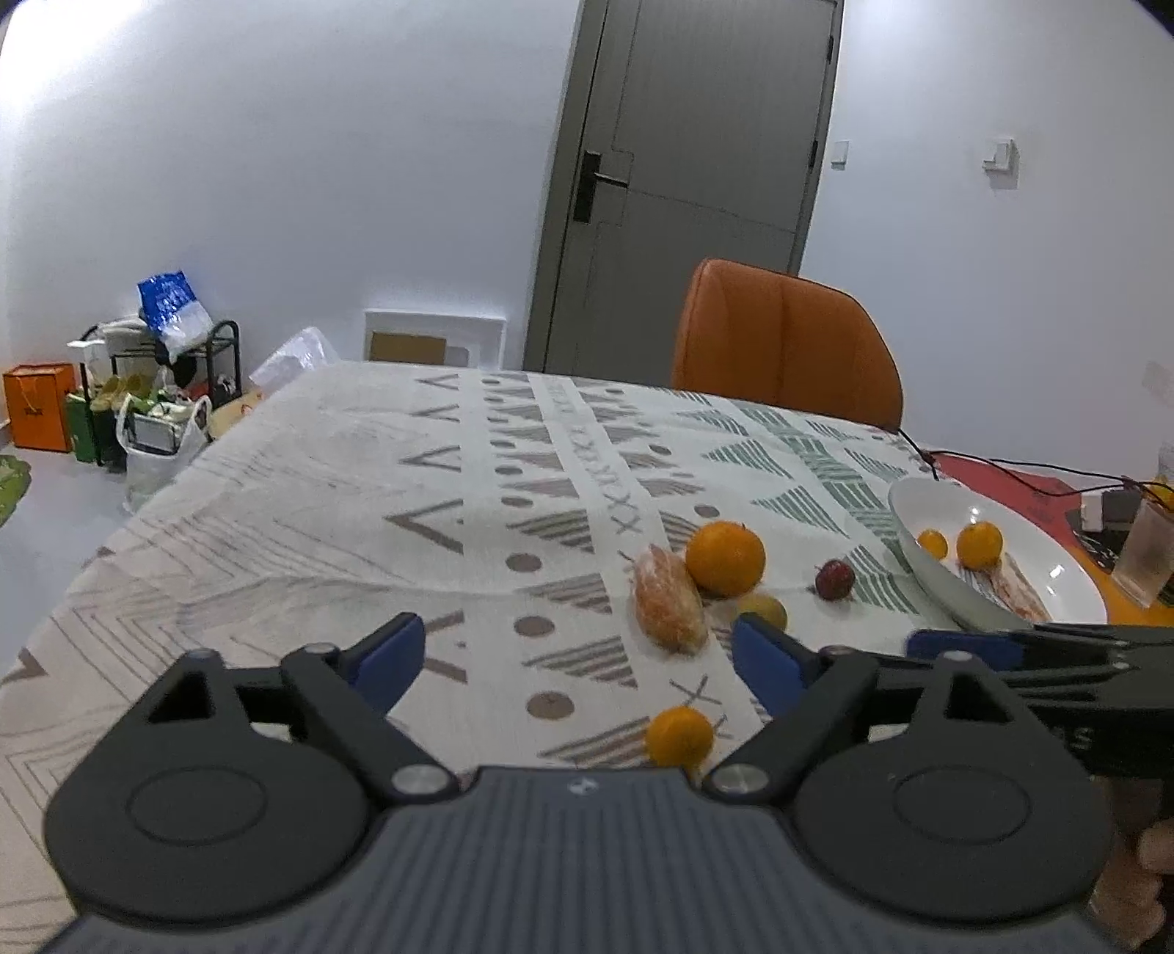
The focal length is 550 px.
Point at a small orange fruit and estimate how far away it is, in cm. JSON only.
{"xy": [723, 555], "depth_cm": 26.5}
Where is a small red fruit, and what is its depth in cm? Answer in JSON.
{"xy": [837, 577], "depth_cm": 28.1}
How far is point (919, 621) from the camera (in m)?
0.275
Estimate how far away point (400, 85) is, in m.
1.241
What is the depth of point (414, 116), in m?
1.300
